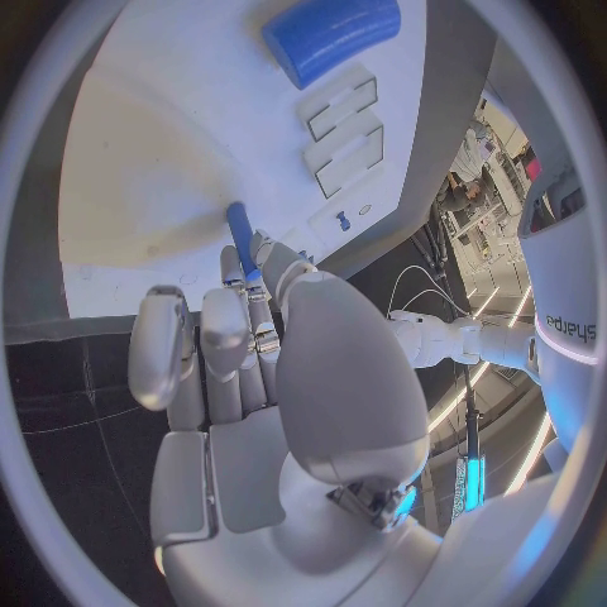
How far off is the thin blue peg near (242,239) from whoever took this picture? About 12 centimeters.
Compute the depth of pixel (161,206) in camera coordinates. 9 centimeters from the camera.
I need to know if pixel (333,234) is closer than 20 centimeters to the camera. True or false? False
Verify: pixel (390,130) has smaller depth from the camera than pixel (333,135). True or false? False
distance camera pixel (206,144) Close to 8 centimeters.
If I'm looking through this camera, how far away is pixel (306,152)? About 12 centimeters.
